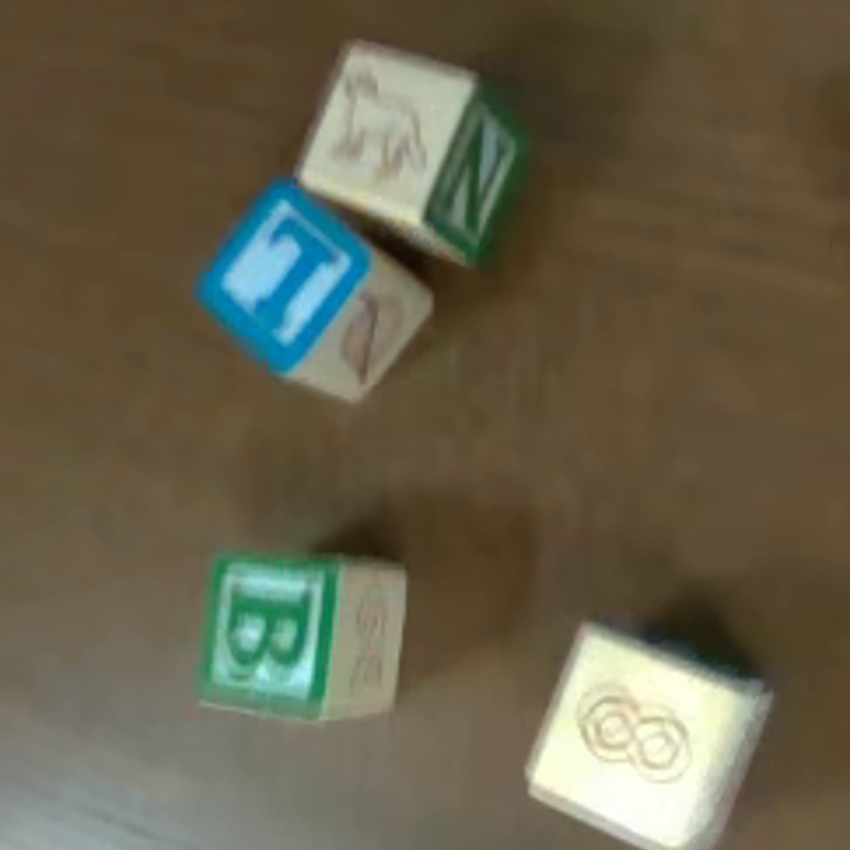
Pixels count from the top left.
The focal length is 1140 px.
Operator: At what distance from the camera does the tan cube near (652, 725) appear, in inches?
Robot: 8
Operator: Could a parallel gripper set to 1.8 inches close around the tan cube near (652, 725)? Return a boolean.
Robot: True
